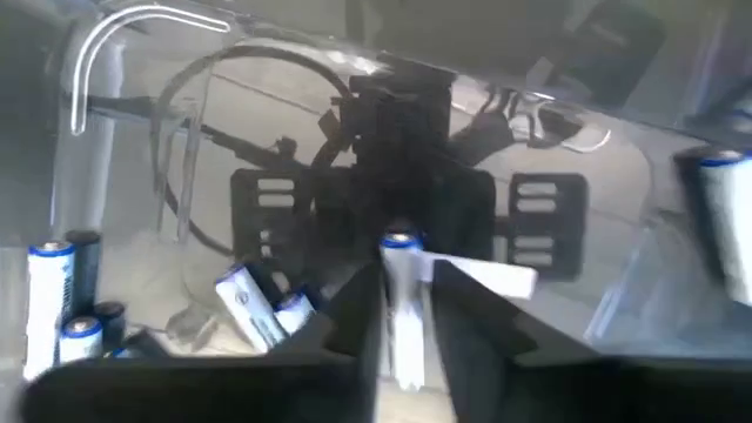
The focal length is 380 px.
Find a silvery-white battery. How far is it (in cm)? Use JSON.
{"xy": [247, 303], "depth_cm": 12.2}
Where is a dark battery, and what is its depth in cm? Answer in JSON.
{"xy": [85, 239], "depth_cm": 12.3}
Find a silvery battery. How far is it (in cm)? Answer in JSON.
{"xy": [82, 330], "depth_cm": 11.2}
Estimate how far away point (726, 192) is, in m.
0.110
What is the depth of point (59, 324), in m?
0.111
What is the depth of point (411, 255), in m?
0.099
